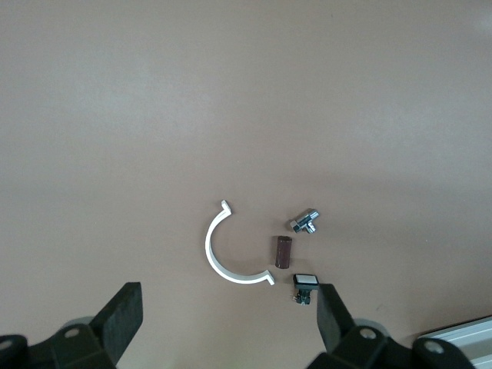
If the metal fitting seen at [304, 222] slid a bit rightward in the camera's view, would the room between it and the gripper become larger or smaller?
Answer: Larger
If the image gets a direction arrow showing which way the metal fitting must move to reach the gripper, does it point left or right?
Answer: Left
